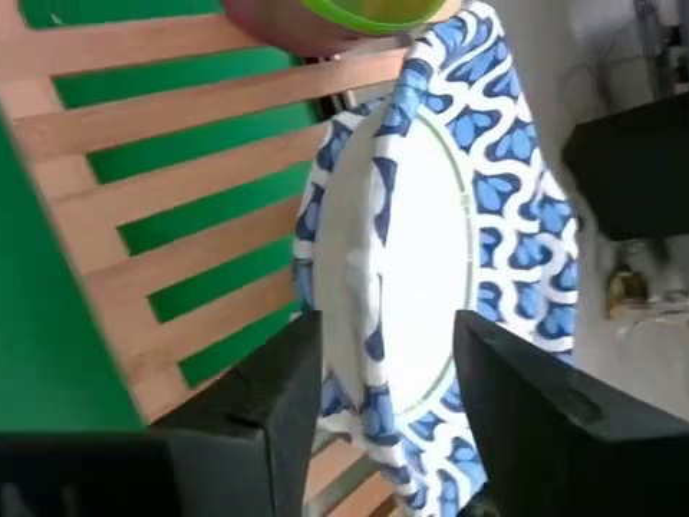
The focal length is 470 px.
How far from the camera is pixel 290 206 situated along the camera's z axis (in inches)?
8.02

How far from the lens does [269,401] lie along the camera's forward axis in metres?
0.07

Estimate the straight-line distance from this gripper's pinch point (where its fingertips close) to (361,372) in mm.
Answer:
37

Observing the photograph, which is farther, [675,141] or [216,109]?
[675,141]

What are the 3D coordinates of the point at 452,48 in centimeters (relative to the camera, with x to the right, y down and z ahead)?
(3.9, -7.6, 16.7)

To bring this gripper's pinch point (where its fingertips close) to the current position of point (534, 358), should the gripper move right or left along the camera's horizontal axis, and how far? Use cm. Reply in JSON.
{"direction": "right", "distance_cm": 2.0}

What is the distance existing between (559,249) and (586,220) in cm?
249.7

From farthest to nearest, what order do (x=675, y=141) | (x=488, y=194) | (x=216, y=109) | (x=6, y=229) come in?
(x=675, y=141)
(x=6, y=229)
(x=488, y=194)
(x=216, y=109)

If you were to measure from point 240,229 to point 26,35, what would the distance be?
94 mm

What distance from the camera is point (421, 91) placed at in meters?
0.15

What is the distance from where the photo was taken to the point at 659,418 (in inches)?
2.40

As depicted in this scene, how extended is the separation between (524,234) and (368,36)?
0.13m

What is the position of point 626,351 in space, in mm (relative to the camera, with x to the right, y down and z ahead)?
(1608, 528, 2604)

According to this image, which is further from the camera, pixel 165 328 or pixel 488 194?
pixel 488 194

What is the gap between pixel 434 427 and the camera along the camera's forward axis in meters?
0.19

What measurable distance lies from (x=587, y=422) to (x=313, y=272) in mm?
105

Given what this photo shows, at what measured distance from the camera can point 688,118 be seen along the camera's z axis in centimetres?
189.8

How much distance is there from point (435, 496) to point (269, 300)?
100 mm

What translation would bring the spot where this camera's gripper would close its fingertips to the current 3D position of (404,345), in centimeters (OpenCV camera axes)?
(1.2, 1.7, 8.6)

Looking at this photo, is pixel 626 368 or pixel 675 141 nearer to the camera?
pixel 675 141

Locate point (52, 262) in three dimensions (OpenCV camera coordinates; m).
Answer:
(-0.184, 0.002, 0.297)

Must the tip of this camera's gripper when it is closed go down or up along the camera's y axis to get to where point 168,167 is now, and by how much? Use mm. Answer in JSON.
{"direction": "up", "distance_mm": 53}

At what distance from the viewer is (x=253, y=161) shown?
0.640ft

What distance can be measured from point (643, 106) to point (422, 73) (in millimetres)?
2554

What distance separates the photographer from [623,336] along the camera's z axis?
8.508 ft

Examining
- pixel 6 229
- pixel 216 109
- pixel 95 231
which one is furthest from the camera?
pixel 6 229

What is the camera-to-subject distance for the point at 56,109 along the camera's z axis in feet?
0.51
